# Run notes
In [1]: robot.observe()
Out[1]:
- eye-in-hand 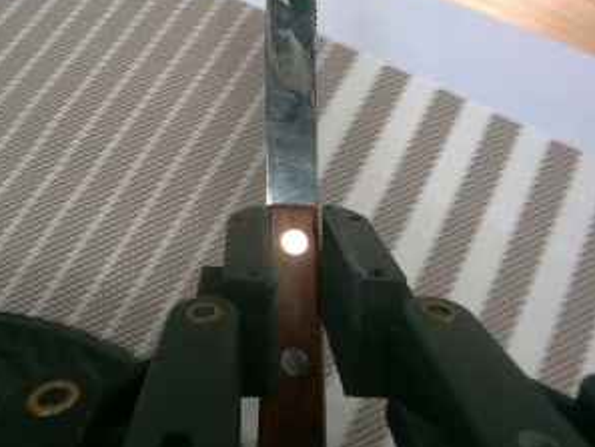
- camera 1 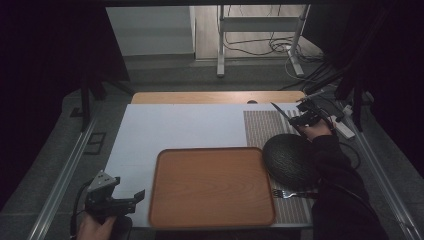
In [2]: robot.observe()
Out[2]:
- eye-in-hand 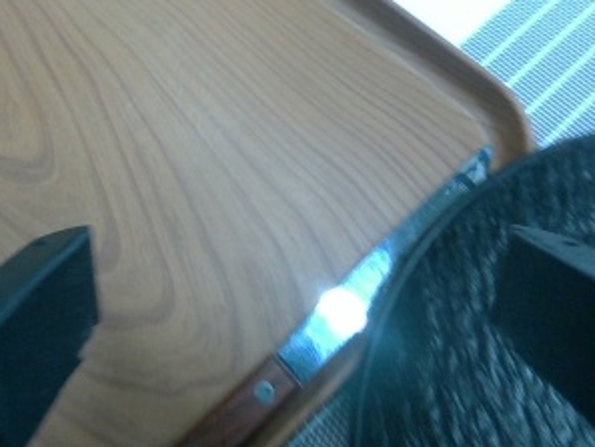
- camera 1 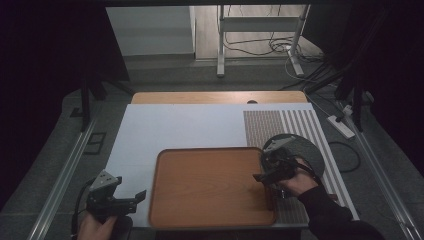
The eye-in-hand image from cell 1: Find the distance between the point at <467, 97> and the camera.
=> 17.5 cm
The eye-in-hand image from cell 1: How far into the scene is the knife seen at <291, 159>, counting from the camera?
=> 10.2 cm
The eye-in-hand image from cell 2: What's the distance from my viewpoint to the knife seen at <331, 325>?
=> 14.7 cm
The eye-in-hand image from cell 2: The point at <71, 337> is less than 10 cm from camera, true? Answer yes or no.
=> yes
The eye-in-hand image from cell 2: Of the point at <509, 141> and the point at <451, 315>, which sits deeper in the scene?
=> the point at <509, 141>
